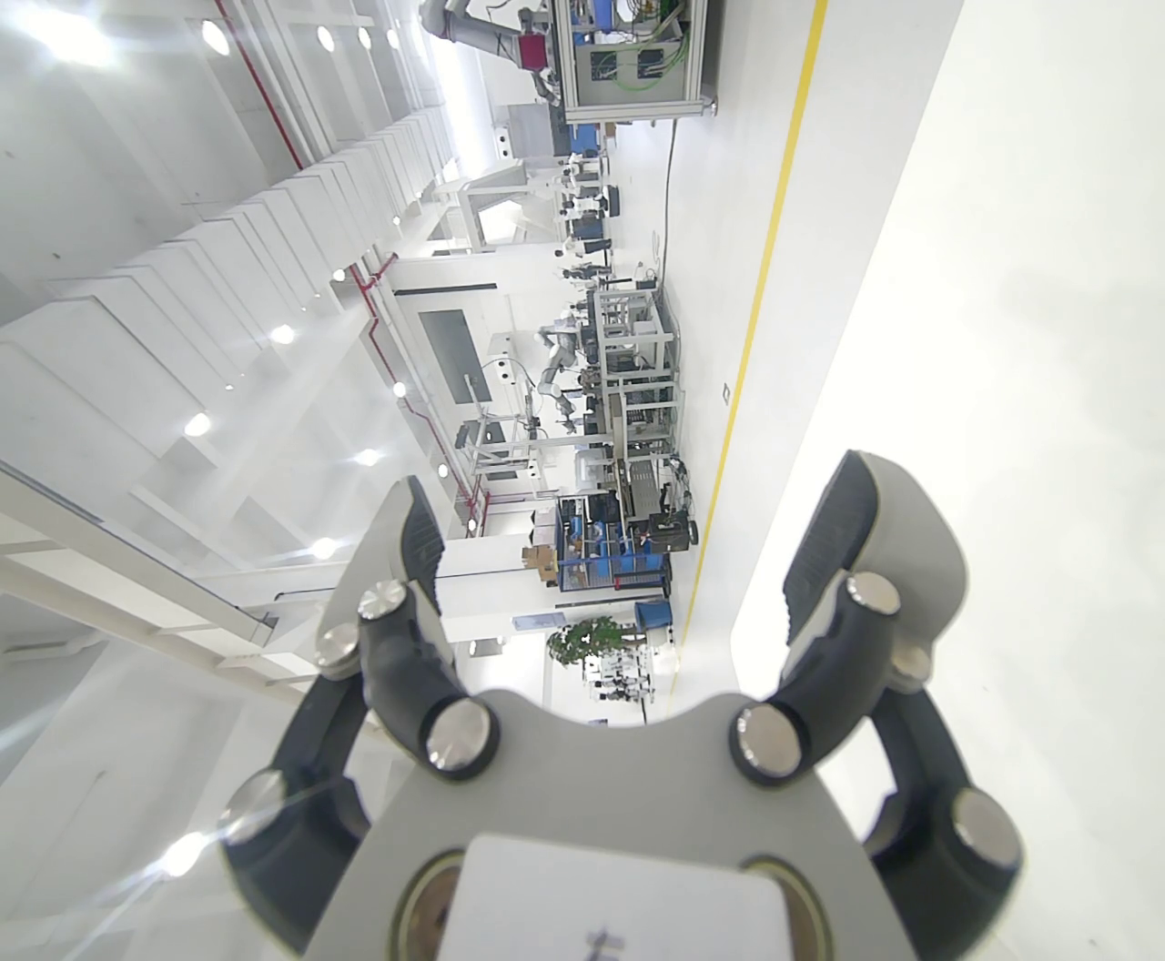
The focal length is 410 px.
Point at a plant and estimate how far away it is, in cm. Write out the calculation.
Location: (596, 635)
Edge pixels: (548, 651), (621, 627)
Span in the image = √((621 - 548)² + (651 - 627)²) = 77 px
True span ≈ 111.8 cm
Depth = focal length · true span / span in the image = 410 · 111.8 / 77 = 595.3 cm
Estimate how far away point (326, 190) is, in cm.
433.0
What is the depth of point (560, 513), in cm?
581.1
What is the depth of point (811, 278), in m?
1.668
